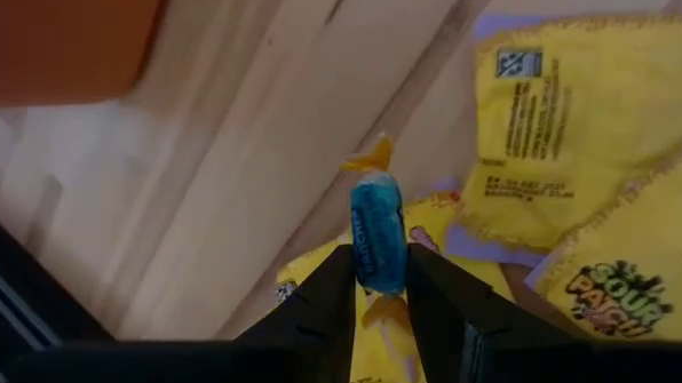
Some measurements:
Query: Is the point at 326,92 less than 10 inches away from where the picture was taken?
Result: yep
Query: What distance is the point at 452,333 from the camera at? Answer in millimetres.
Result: About 69 millimetres.
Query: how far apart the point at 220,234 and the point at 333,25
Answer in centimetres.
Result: Straight line: 10.1 centimetres.
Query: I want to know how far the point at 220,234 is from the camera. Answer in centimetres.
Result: Close to 16.8 centimetres.
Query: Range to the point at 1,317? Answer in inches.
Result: It's roughly 8.3 inches from the lens.
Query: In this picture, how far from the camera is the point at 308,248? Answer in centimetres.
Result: 15.3 centimetres.
